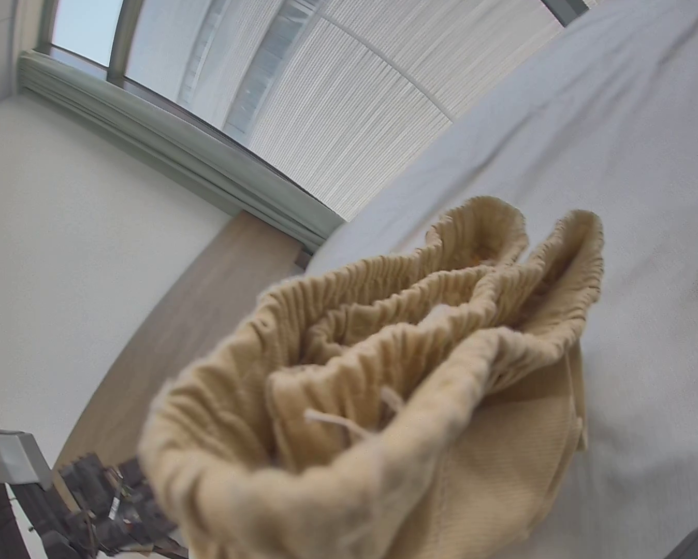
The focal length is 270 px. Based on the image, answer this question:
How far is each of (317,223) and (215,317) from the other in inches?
26.89

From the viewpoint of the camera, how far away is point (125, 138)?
3.680 ft

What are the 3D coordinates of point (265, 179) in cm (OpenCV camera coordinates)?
(-39.4, -48.9, 124.2)

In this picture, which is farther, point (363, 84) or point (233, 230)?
point (233, 230)

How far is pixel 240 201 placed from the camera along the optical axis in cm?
132.3

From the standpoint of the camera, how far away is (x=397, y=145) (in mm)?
1157

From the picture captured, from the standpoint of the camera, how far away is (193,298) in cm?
98.2

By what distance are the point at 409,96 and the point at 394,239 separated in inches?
30.16

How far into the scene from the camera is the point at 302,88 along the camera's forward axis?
1044 millimetres

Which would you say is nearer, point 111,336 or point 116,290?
point 111,336

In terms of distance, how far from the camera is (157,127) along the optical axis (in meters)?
1.07

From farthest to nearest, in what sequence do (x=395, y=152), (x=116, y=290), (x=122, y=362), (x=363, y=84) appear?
(x=395, y=152), (x=363, y=84), (x=116, y=290), (x=122, y=362)

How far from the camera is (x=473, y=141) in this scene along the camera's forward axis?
24.70 inches

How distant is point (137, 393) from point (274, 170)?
1153 mm

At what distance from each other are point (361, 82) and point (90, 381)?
1505 mm

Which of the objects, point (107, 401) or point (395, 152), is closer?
point (107, 401)

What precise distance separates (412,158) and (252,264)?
0.88 metres

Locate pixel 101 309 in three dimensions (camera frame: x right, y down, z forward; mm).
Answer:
(-924, 78, 766)

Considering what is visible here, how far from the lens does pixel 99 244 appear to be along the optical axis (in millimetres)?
885

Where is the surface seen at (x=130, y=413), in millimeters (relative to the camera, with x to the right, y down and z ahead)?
(-706, 409, 630)

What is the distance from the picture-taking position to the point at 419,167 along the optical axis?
0.88 meters

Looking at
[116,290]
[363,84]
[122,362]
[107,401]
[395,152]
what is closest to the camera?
[107,401]

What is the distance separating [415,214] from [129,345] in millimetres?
1001
